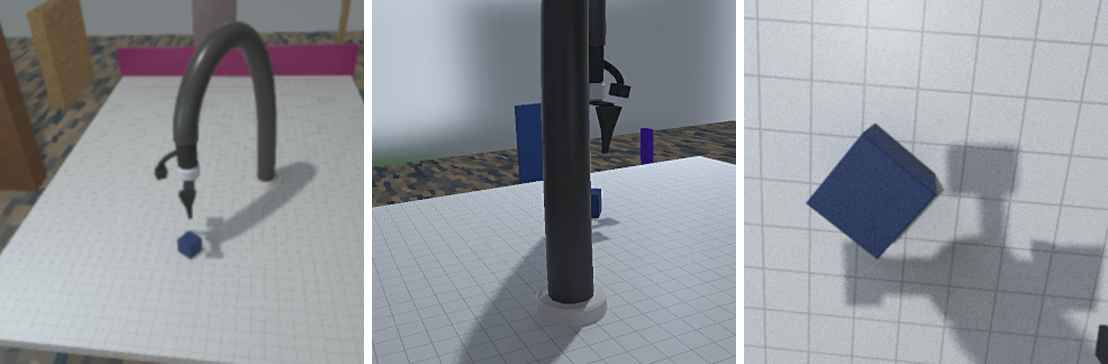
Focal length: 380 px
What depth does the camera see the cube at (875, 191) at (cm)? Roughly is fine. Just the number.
18
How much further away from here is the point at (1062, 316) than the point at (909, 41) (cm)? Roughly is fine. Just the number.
4
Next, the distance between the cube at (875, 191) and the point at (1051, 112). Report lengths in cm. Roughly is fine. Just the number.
11
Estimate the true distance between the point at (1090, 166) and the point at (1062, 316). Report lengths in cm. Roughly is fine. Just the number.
10
